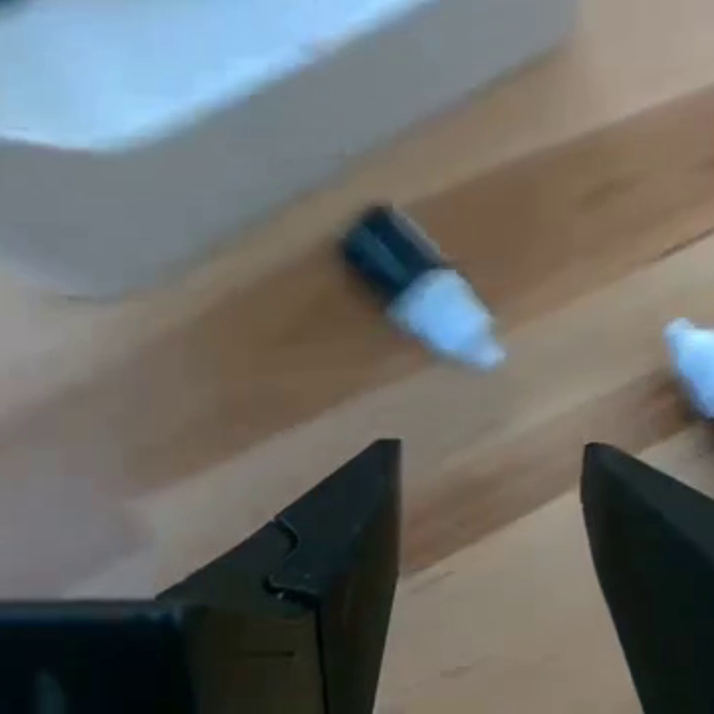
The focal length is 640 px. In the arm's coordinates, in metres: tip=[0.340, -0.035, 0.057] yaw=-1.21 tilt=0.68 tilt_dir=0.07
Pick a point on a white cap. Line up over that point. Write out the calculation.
White cap: at (419, 288)
Spot straight below the gripper: (439, 501)
Gap right in the picture ≈ -0.008 m
Gap up in the picture ≈ 0.051 m
Picture right, in the arm's axes = (cos(yaw), sin(yaw)) = (cos(-1.21), sin(-1.21)) = (0.353, -0.936)
Picture up, in the arm's axes = (-sin(yaw), cos(yaw)) = (0.936, 0.353)
Move = gap right · picture right + gap up · picture up = -0.008 · (0.353, -0.936) + 0.051 · (0.936, 0.353) = (0.045, 0.025) m
Target = tip + move = (0.340, -0.035) + (0.045, 0.025) = (0.385, -0.010) m
Distance to move = √(0.045² + 0.025²) = 0.051 m
Lined up already (within 0.02 m)? 0.051 ≥ 0.02, so no
